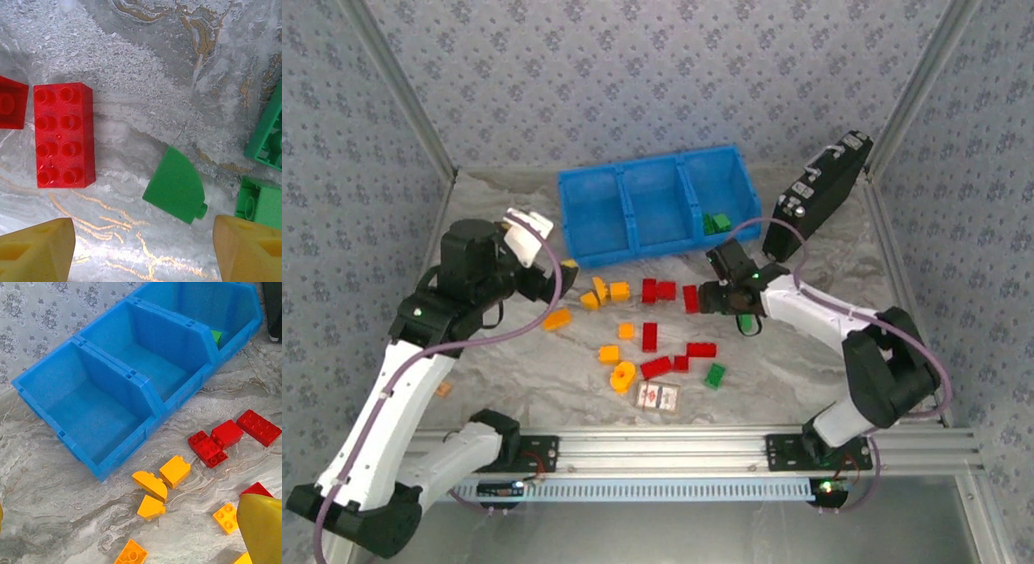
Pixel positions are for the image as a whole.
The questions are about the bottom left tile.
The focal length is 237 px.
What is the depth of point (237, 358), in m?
0.503
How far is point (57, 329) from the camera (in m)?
0.581
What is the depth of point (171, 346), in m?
0.491
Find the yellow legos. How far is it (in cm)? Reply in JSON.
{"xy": [175, 470], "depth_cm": 37.3}
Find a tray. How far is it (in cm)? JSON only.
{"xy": [100, 470], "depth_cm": 36.7}
